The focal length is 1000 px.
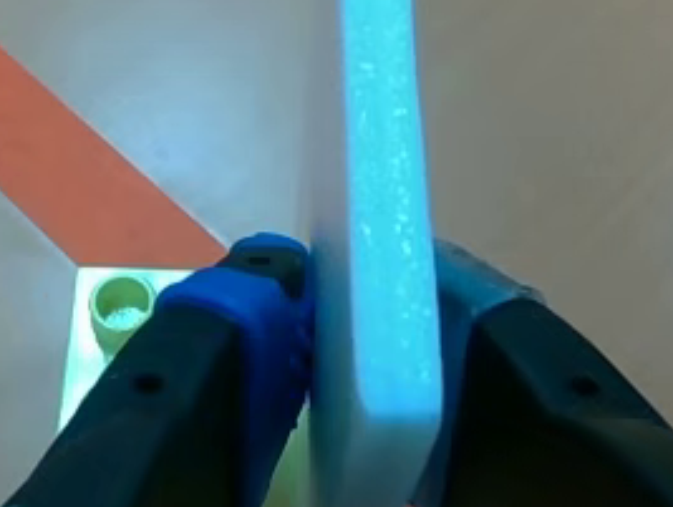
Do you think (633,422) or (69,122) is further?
(69,122)

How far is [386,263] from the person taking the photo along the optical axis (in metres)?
0.09

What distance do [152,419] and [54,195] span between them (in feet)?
0.29

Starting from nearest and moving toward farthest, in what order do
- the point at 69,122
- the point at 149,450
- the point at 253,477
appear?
the point at 149,450
the point at 253,477
the point at 69,122

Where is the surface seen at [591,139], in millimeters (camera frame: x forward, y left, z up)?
(177, -44, 20)

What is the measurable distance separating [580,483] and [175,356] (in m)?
0.04

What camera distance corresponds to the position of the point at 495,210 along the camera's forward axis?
0.554 feet

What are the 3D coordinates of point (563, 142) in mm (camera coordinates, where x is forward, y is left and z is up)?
(176, -39, 19)

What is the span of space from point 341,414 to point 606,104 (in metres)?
0.11

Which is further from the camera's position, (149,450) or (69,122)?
(69,122)

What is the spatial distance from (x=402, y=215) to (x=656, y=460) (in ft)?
0.09

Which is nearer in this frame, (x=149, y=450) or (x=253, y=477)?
(x=149, y=450)

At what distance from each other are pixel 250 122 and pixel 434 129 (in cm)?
3.2

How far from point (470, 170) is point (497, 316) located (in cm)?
7.4

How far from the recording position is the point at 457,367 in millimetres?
106

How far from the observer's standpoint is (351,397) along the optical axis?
0.274ft

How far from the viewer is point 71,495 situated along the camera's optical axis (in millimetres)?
74

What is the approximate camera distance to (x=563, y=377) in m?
0.09

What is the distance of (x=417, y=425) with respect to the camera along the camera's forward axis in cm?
8.1

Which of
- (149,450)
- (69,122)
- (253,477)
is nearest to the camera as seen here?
(149,450)

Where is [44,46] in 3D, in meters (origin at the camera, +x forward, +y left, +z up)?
(0.178, 0.054, 0.038)

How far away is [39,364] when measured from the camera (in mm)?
150

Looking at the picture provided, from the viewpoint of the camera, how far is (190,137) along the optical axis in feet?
0.56
